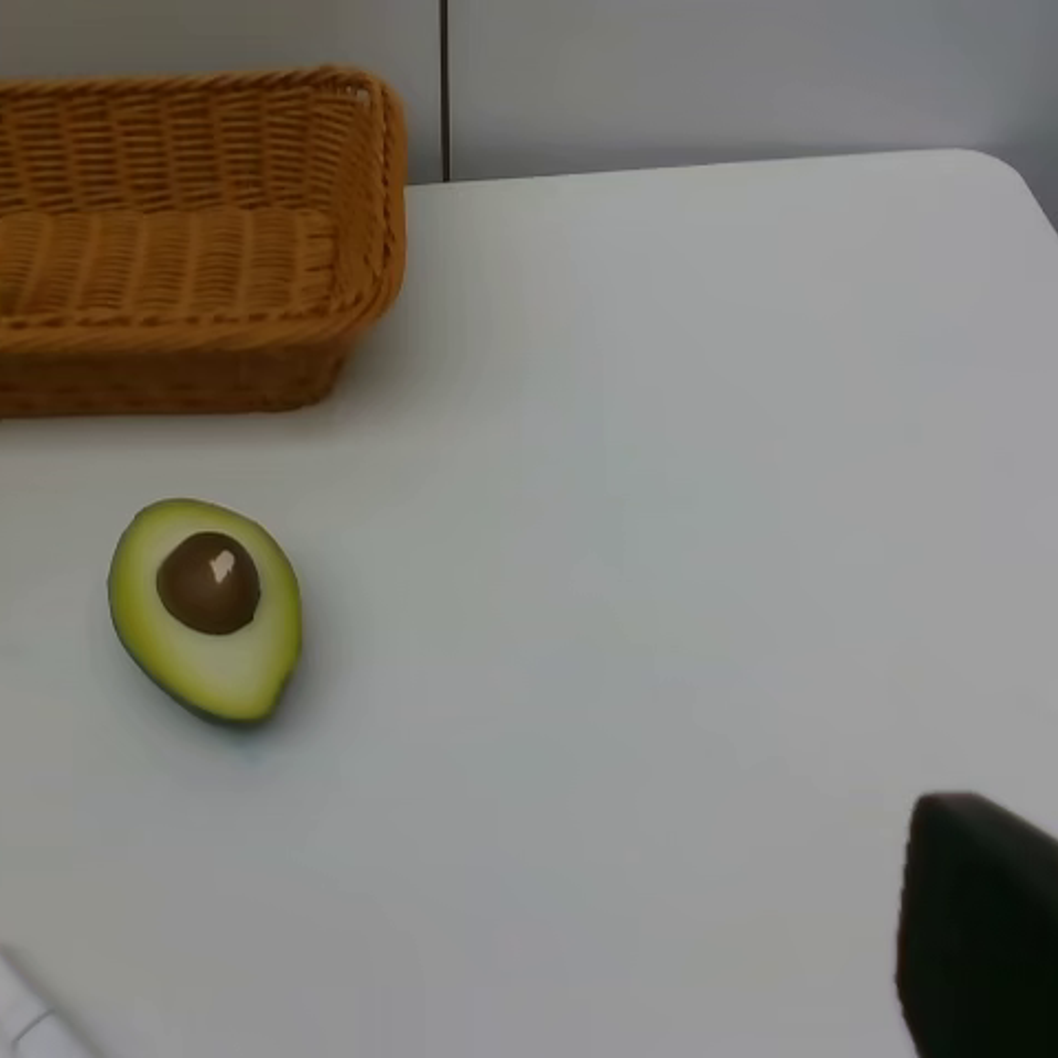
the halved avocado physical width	0.07 metres.
